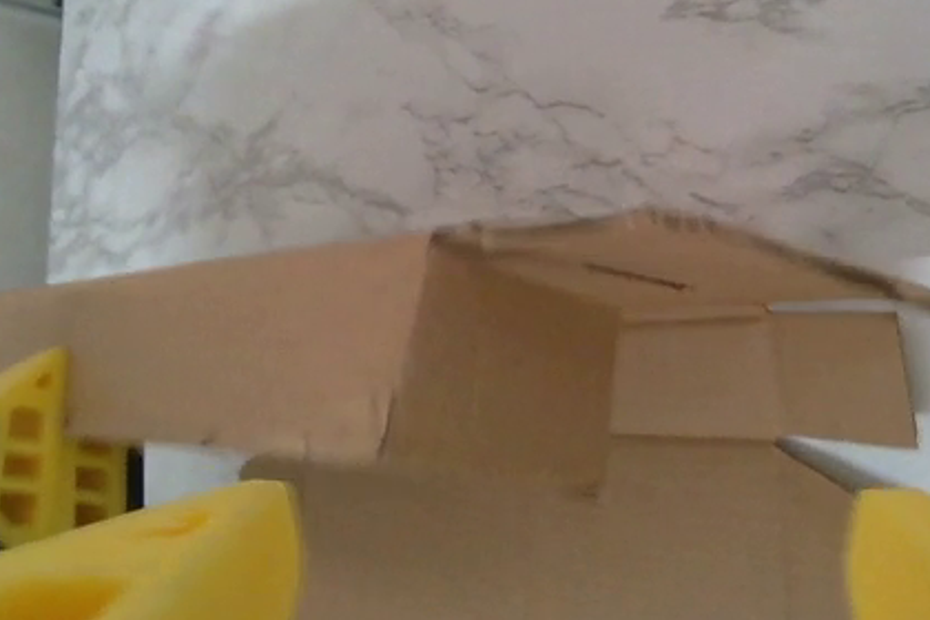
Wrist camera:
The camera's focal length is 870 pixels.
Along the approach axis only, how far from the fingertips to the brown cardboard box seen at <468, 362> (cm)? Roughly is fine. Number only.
8
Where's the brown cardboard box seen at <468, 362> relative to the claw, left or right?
left
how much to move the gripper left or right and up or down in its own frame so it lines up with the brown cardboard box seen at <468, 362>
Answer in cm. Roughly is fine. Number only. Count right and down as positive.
-2, 3
